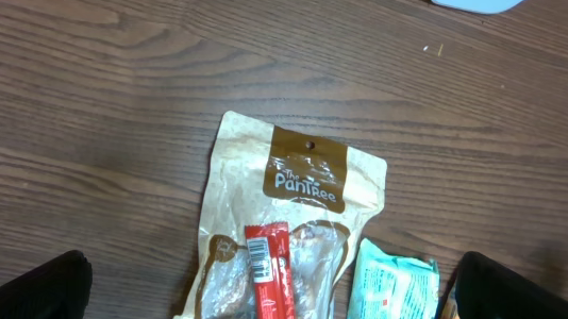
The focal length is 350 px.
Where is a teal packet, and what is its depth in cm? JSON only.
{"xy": [394, 295], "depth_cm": 28.8}
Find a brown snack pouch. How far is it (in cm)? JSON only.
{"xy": [290, 178], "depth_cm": 27.3}
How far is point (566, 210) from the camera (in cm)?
36.7
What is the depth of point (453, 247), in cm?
33.4
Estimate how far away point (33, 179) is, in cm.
25.4
